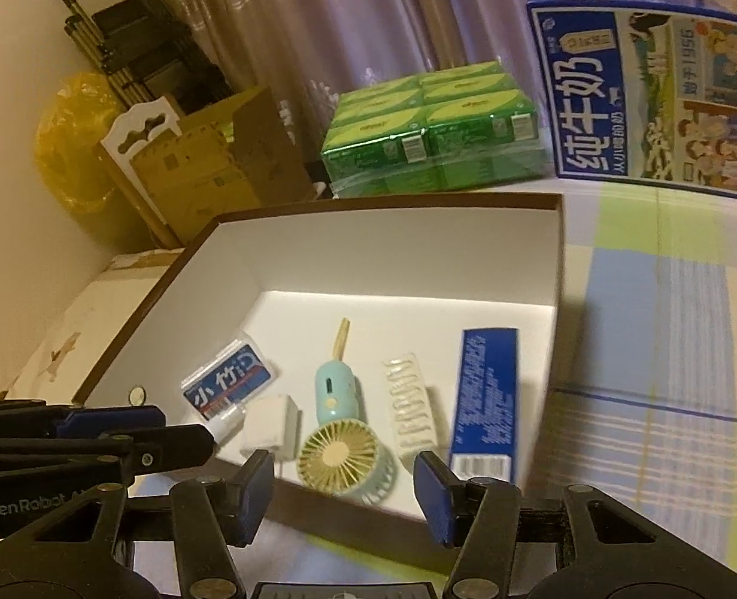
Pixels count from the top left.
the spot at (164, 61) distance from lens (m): 1.515
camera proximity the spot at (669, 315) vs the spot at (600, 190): spot at (669, 315)
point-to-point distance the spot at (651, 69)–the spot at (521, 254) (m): 0.273
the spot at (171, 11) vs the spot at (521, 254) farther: spot at (171, 11)
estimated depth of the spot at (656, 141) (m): 0.410
